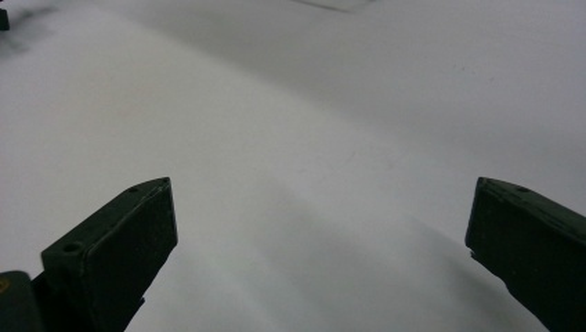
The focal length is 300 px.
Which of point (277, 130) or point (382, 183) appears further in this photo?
point (277, 130)

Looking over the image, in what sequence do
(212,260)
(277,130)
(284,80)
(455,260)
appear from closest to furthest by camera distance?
(455,260)
(212,260)
(277,130)
(284,80)

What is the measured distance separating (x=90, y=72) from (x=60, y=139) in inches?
3.19

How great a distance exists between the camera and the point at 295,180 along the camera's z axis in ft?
0.472

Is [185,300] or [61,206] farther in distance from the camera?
[61,206]

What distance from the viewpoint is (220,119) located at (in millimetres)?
183

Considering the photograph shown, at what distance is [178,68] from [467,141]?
202 mm

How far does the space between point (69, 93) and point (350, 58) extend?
22.9 centimetres

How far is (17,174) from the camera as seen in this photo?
197 mm

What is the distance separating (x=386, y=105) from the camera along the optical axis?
0.159 m

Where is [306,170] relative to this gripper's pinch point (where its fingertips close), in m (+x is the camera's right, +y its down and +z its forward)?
(-0.002, -0.004, 0.034)

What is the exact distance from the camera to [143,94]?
220 mm

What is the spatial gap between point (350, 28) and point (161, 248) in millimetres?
191

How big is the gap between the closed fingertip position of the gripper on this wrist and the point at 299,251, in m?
0.031

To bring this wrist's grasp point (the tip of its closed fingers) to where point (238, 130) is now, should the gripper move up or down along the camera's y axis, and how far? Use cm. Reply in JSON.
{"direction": "up", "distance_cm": 2.7}

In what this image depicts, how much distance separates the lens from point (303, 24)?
0.226 m

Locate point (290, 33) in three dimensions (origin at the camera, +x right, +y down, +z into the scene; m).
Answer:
(-0.001, -0.098, 0.223)

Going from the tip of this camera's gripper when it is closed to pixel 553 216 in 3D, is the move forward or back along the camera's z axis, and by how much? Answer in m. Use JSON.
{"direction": "back", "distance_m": 0.048}

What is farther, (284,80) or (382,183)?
(284,80)

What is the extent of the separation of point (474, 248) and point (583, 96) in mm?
108

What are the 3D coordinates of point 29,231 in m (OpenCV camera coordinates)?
(-0.144, 0.036, 0.164)

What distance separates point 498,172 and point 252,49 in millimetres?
176

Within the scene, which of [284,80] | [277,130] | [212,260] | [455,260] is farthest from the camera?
[284,80]

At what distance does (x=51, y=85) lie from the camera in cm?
26.4

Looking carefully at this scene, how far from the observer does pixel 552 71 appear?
14.8 centimetres

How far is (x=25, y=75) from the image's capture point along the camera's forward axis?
288mm

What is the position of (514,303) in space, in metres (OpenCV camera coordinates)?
(0.072, 0.044, 0.096)
